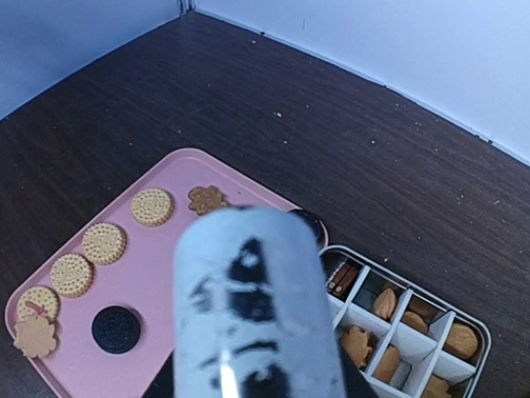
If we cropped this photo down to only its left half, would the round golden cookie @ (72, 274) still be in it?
yes

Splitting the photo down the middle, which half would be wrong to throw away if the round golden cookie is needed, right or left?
left

